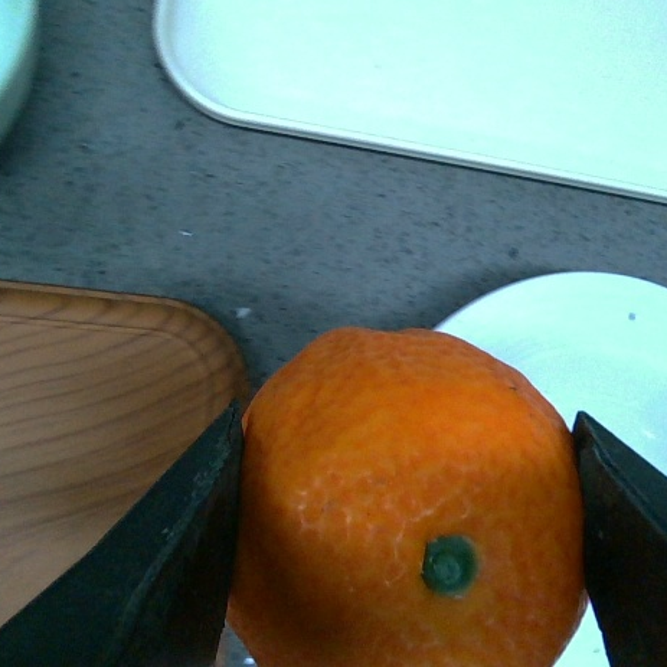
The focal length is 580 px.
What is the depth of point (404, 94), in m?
0.253
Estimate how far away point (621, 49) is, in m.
0.295
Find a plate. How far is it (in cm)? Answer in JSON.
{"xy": [621, 349], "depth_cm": 23.2}
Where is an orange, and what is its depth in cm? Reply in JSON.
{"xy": [409, 526], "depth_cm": 8.0}
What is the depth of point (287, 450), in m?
0.087
